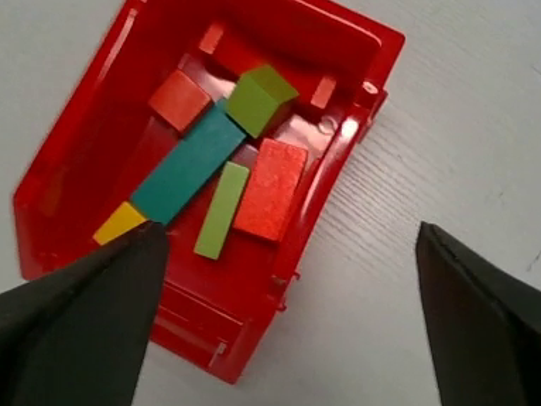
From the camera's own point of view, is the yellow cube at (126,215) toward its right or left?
left
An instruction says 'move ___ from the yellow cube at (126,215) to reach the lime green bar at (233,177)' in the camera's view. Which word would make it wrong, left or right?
left
